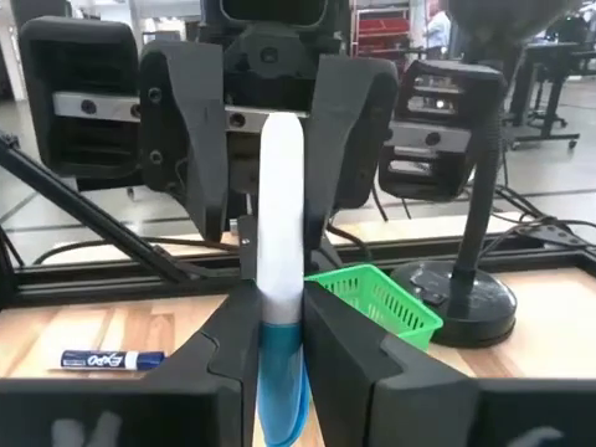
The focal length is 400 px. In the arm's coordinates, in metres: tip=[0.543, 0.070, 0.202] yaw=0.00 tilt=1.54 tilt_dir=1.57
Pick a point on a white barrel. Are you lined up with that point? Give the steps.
White barrel: at (279, 212)
Where the gripper would land, going straight down: (279, 293)
Error right in the image ≈ -0.001 m
Error up in the image ≈ -0.010 m (measured in the arm's xy plane; from this camera angle, the point appears above the landing spot)
Image right, in the arm's axes = (cos(yaw), sin(yaw)) = (cos(0.00), sin(0.00)) = (1.000, 0.000)
Image up, in the arm's axes = (-sin(yaw), cos(yaw)) = (0.000, 1.000)
Move = error right * image right + error up * image up = -0.001 * (1.000, 0.000) + (-0.010) * (0.000, 1.000) = (-0.001, -0.010) m
Target = tip + move = (0.543, 0.070) + (-0.001, -0.010) = (0.542, 0.060) m
Distance to move = sqrt((-0.001)^2 + (-0.010)^2) = 0.010 m
Lined up (within 0.02 m)? 0.010 < 0.02, so yes
